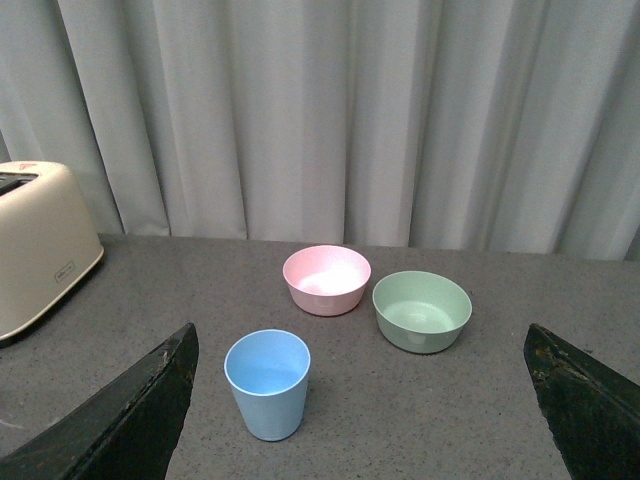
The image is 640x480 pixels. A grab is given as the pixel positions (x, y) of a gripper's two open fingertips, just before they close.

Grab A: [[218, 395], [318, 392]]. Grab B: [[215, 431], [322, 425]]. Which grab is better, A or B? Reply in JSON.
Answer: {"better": "A", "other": "slips"}

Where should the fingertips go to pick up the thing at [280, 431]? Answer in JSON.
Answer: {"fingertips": [[220, 387], [317, 373]]}

